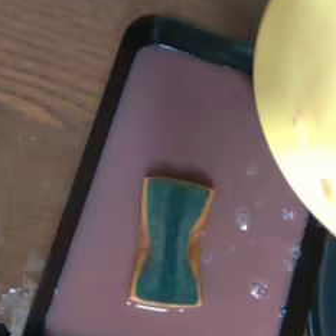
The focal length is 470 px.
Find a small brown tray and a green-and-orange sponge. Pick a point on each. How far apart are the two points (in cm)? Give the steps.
Small brown tray: pixel (100, 284), depth ≈ 35.0 cm
Green-and-orange sponge: pixel (171, 243), depth ≈ 34.4 cm
Gap across the image ≈ 6.2 cm
Depth gap = 35.0 - 34.4 = 0.6 cm
Distance = sqrt(gap across the image^2 + depth gap^2) = sqrt(6.2^2 + 0.6^2) = 6.2 cm
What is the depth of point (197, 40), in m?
0.37
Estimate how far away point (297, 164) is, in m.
0.22
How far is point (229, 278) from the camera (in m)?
0.36
